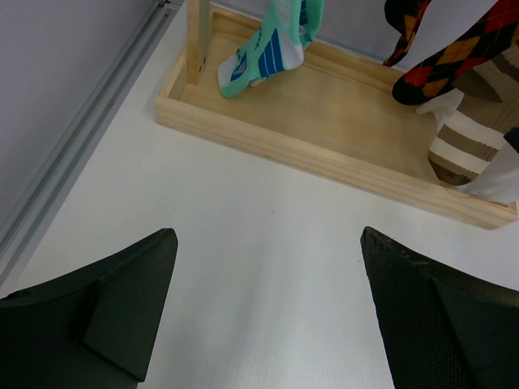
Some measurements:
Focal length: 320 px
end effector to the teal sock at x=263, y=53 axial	32.2 cm
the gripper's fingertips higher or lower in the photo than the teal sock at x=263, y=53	lower
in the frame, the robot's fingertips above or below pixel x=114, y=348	above
